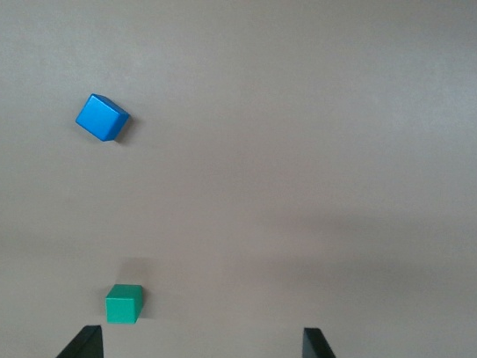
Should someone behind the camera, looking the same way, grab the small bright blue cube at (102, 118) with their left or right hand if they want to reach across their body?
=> right
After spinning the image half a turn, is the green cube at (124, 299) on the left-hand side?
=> no
